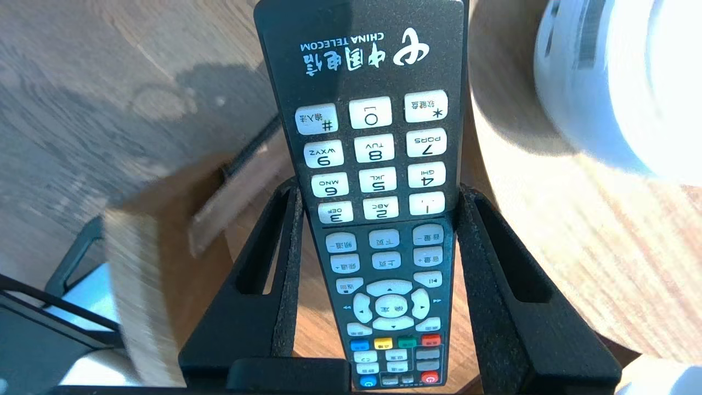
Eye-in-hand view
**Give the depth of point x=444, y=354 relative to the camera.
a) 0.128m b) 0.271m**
a)

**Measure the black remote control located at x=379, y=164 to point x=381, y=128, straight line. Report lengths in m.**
0.010m

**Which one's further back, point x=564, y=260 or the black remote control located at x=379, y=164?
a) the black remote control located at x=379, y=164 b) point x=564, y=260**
b)

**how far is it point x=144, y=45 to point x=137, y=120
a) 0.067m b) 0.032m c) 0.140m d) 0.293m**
c)

